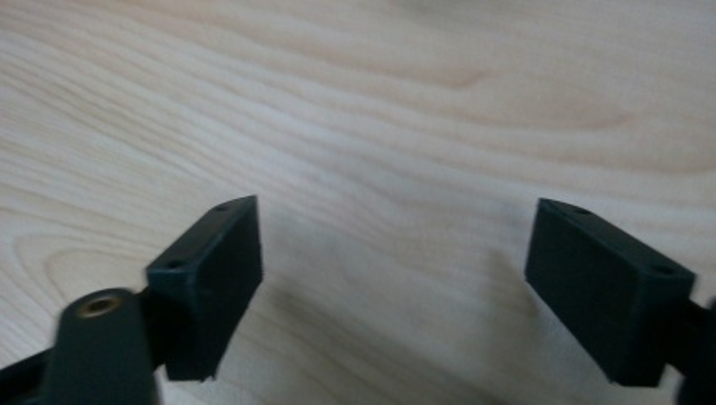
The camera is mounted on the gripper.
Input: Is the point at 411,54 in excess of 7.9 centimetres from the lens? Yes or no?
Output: yes
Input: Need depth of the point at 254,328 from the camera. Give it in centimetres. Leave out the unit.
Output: 10.5
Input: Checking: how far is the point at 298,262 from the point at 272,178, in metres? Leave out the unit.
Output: 0.032
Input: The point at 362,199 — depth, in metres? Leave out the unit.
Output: 0.121
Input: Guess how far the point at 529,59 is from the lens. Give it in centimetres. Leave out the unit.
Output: 14.4
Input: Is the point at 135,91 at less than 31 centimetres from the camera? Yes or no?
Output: yes
